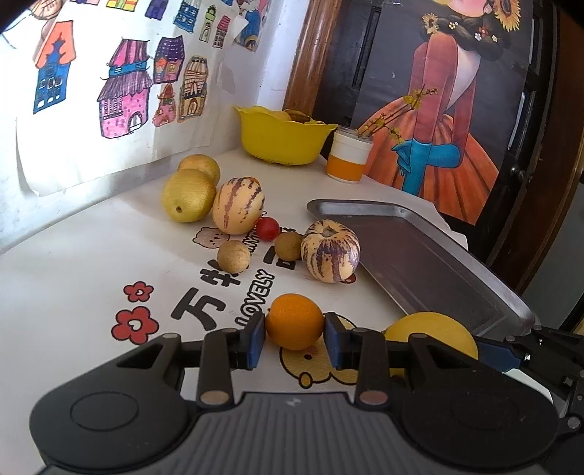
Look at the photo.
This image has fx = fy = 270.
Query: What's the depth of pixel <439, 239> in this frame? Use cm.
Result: 36.0 cm
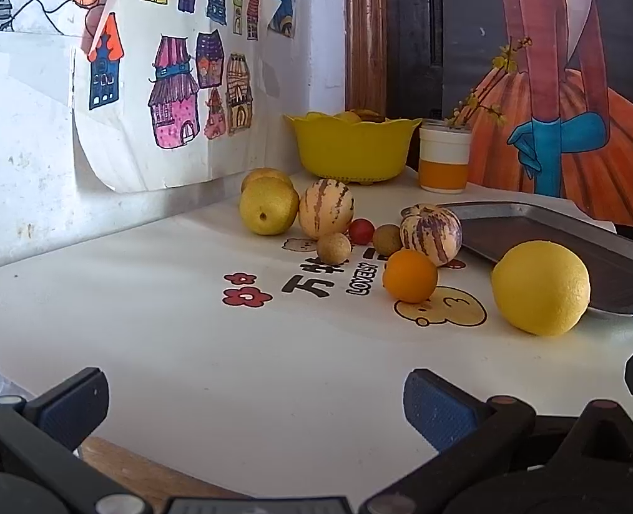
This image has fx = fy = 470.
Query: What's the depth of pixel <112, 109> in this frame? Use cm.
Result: 33.7 cm
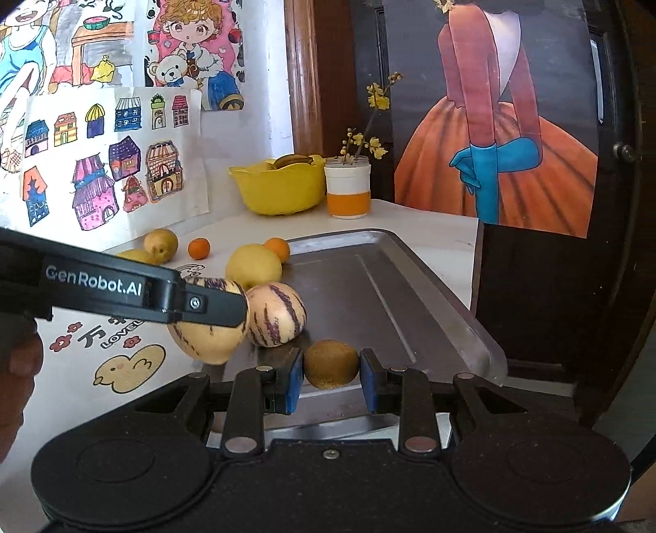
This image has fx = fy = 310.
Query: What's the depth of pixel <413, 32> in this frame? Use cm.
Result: 59.3 cm
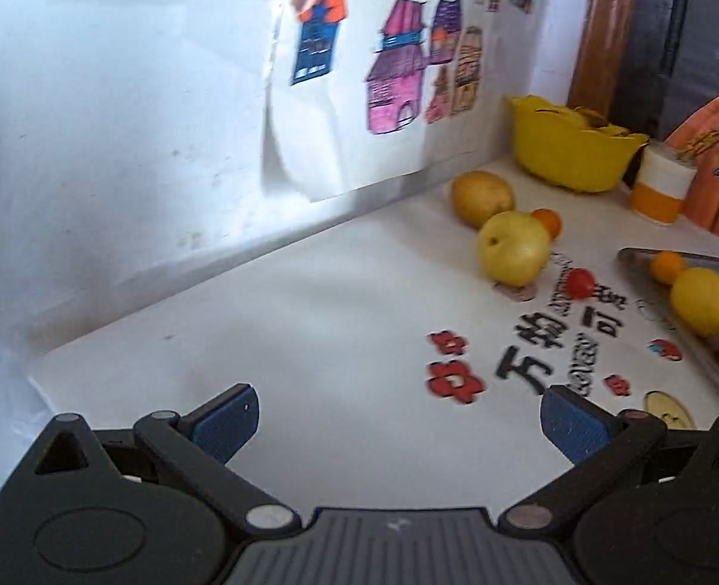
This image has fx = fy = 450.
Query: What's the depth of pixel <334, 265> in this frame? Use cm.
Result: 28.2 cm
